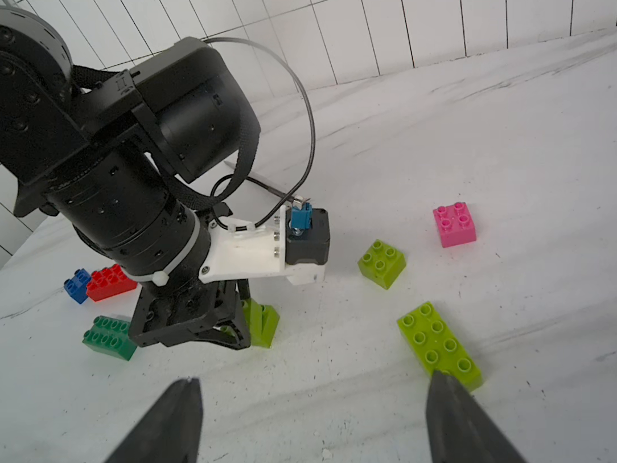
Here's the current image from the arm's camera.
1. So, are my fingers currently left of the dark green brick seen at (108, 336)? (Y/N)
N
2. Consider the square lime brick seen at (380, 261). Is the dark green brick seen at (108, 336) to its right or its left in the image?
left
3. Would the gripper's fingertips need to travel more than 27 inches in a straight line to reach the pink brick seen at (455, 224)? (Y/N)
N
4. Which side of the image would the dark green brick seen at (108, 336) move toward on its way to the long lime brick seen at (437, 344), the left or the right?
right
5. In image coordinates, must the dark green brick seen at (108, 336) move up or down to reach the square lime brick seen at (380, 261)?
up
